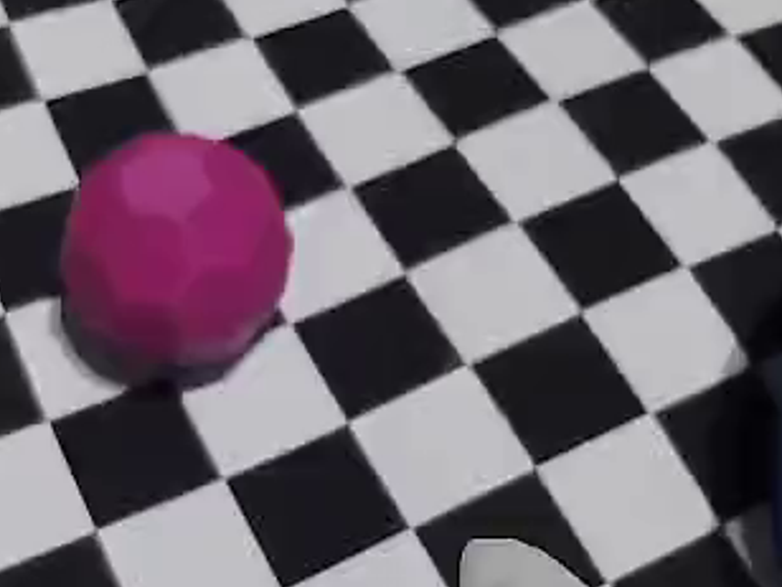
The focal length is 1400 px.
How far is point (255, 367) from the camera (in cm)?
21.2
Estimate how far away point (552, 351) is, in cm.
21.0
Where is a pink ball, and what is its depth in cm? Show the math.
Pixel: (178, 232)
Endpoints: (159, 365), (192, 139)
Size in the image = √((192 − 159)² + (365 − 139)²) = 228 px
Actual size ≈ 3.2 cm
Distance from the camera = focal length × actual size / size in the image = 1400 × 3.2 / 228 = 19.6 cm
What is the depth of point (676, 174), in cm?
23.0
